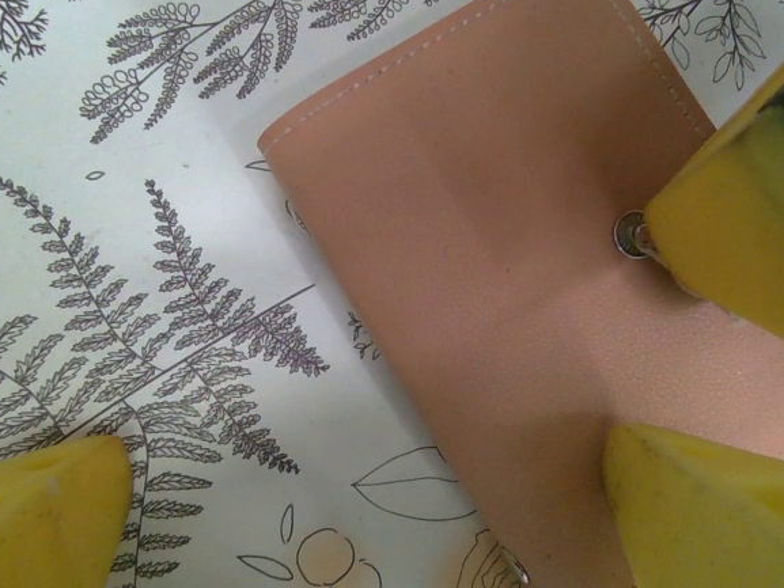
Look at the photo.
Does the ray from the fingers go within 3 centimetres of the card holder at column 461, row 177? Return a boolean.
false
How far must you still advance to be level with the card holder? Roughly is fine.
Roughly 2 centimetres ahead of the tips.
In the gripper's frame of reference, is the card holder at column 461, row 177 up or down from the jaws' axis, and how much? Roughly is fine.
Move the gripper 4 centimetres up.
